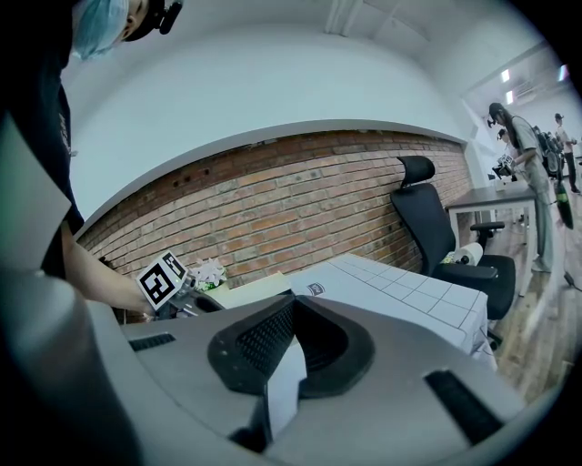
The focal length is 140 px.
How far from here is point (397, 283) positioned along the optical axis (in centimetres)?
30.4

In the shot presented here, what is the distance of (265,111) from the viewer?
0.53 m

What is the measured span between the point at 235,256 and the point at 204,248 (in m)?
0.17

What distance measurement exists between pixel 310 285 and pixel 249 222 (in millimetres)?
405

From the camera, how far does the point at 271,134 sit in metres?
0.59

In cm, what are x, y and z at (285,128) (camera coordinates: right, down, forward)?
(-3.5, -49.0, 57.7)

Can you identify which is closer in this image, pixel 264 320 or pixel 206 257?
pixel 264 320

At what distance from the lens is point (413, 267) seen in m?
0.79

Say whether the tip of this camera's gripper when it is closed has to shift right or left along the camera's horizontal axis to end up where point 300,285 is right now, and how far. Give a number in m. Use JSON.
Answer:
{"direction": "right", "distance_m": 0.039}

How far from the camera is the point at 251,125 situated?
1.711 feet

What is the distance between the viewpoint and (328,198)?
709 millimetres

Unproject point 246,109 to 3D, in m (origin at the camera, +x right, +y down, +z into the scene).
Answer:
(-0.218, -0.580, 0.518)

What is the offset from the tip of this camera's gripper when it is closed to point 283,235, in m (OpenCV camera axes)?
(-0.038, -0.028, 0.570)

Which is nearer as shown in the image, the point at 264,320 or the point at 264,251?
the point at 264,320

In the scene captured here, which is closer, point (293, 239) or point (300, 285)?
point (300, 285)

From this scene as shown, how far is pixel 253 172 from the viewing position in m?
0.66

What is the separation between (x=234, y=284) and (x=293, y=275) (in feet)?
1.00

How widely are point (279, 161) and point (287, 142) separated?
13.0 centimetres

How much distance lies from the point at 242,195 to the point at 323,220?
432mm

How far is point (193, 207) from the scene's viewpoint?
0.62 meters

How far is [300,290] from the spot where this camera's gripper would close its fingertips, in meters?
0.40

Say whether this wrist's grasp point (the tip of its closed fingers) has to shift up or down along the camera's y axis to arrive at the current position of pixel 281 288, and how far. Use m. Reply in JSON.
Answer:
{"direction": "down", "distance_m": 0.109}

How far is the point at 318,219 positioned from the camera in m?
0.70

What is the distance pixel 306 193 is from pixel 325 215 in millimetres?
148

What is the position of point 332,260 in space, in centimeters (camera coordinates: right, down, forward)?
(20.4, 15.6, 67.4)

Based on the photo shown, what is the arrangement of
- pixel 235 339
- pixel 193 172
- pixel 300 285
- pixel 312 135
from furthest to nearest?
pixel 312 135 > pixel 193 172 > pixel 300 285 > pixel 235 339

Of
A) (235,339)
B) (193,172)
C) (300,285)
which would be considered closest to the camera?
(235,339)
